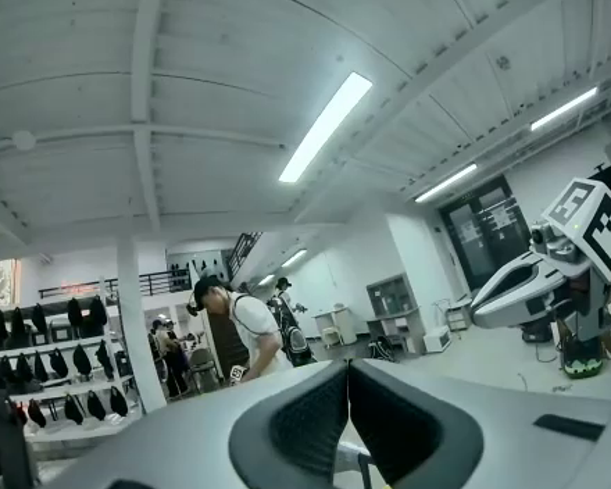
Query: Let me know the depth of the spot at pixel (x=279, y=102). Measure in m. Digits only.
Result: 1.59
Query: I want to know how far the spot at pixel (x=268, y=363) is from the camera. Measure in m. Digits only.
Result: 1.10
Query: what depth is the spot at pixel (x=249, y=267) at
Measure in m. Digits only.
Result: 5.10
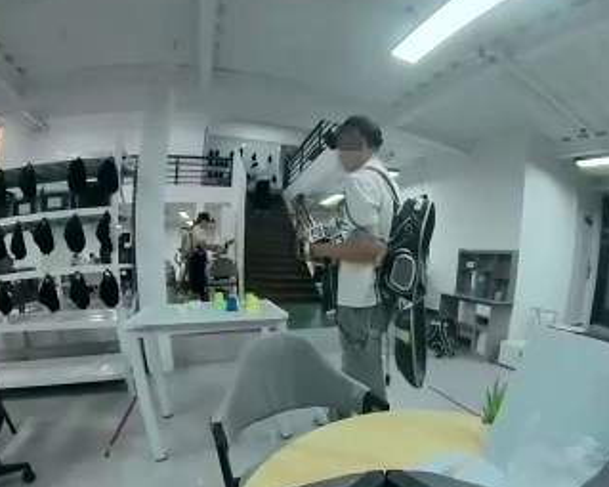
Query: Let me know the depth of the spot at pixel (x=535, y=230). Measure in m. Digits only.
Result: 2.82
Query: I want to know how far the spot at pixel (x=543, y=293) is from the camera. Measure in m. Digits only.
Result: 2.86
Query: what depth is the spot at pixel (x=247, y=90) at
Measure in m. Digits only.
Result: 2.85
